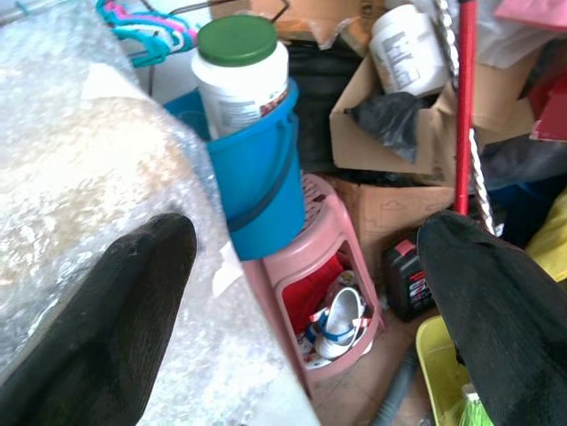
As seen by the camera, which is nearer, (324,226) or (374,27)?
(324,226)

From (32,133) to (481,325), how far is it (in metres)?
0.242

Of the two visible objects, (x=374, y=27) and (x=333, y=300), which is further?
(x=333, y=300)

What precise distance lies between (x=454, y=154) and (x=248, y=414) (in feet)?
1.816

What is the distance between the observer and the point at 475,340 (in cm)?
7.6

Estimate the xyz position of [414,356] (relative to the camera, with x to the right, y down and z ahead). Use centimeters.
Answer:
(30.5, 34.1, 85.2)

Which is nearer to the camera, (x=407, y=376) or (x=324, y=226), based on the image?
(x=324, y=226)

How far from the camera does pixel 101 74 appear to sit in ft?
0.783

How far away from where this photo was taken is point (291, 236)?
2.154 ft

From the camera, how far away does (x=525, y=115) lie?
2.001ft

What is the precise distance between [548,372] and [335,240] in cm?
66.9

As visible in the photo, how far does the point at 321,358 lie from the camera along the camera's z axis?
850 millimetres

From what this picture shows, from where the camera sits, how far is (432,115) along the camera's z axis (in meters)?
0.644

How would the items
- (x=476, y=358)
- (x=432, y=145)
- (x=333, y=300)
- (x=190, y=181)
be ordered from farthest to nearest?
(x=333, y=300), (x=432, y=145), (x=190, y=181), (x=476, y=358)

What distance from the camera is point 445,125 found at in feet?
2.116

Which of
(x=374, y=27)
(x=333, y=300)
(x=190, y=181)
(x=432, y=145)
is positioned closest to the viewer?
(x=190, y=181)

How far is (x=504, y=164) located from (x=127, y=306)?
93.9 centimetres

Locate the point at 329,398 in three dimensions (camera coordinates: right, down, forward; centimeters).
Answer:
(10.4, 44.4, 86.0)

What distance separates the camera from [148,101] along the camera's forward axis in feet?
0.793

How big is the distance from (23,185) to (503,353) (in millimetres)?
235

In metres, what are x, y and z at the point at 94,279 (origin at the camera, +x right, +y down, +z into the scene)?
(-0.034, 0.012, 0.064)

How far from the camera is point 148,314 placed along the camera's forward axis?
2.83 inches

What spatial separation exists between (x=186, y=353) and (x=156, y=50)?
0.458 metres
